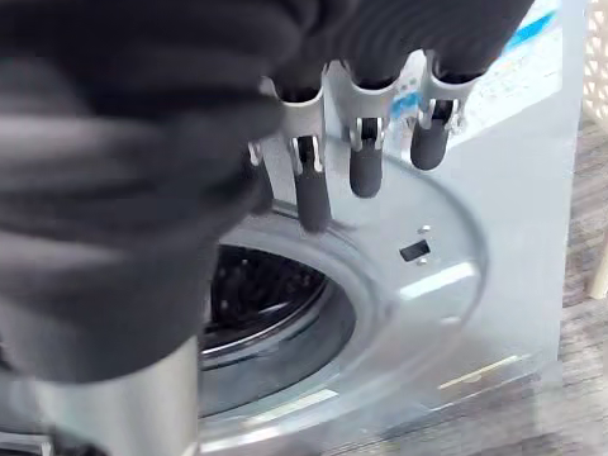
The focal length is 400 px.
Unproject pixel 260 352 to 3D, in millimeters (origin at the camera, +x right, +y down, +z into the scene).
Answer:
(-46, 133, 429)

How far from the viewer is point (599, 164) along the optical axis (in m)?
0.683

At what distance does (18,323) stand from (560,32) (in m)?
0.226

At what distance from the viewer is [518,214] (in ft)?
0.907

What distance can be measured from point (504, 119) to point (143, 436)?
0.215m

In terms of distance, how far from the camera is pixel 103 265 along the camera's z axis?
62 mm

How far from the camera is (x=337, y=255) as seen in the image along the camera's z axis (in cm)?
26.4

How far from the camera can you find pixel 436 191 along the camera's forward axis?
9.53 inches

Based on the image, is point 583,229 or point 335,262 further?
point 583,229

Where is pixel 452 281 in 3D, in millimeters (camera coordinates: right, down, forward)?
(118, 43, 321)

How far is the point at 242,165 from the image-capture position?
71 millimetres

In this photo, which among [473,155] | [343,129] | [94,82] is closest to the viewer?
[94,82]

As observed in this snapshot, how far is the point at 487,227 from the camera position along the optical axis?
280 mm

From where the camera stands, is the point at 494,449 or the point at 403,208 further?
the point at 494,449

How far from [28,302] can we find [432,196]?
222 millimetres

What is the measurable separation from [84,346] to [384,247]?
0.721 ft

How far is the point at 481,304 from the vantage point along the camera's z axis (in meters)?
0.361

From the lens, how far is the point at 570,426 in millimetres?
607

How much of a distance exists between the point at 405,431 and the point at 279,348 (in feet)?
1.200

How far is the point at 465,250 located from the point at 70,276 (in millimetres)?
279

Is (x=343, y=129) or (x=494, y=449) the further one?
(x=494, y=449)

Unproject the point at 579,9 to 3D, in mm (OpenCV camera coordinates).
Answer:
(120, -96, 174)

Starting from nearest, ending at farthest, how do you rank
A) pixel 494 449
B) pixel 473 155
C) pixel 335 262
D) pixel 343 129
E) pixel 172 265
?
pixel 172 265, pixel 343 129, pixel 473 155, pixel 335 262, pixel 494 449
